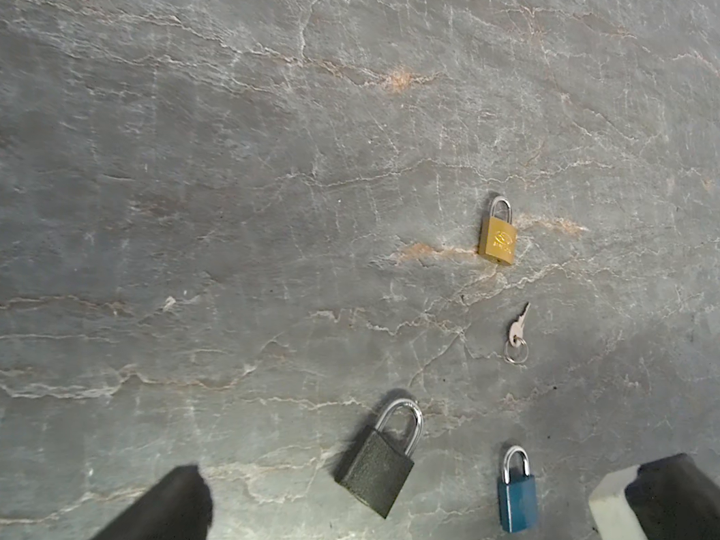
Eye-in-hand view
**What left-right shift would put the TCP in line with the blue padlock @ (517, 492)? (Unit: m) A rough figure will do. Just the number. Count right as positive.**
0.06

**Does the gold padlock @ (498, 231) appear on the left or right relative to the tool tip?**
right

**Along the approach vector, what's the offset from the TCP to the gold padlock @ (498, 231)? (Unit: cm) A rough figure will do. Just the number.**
20

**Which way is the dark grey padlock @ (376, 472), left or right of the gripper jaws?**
left

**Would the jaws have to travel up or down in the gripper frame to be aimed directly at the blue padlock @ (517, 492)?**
down

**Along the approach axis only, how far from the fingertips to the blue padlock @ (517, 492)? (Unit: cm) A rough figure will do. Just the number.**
12

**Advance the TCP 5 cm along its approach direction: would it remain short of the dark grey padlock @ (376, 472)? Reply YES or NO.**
YES

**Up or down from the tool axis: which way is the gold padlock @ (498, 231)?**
down

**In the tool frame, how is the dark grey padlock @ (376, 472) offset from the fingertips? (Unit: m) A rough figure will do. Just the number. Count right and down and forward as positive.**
(-0.02, 0.11, 0.09)

